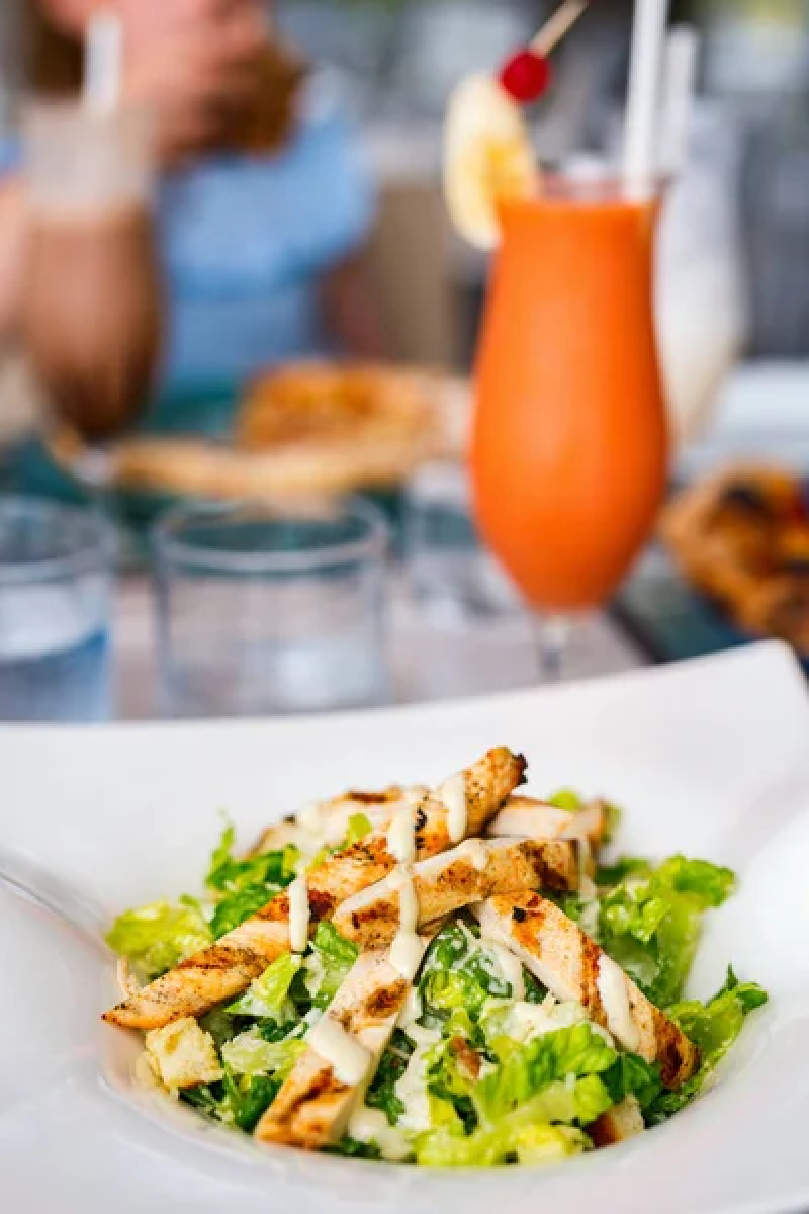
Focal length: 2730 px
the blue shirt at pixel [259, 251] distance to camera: 1827 millimetres
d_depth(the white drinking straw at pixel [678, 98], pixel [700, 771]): 168 millimetres
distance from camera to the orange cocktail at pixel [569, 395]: 910 millimetres
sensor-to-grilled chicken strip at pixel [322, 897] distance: 680 millimetres
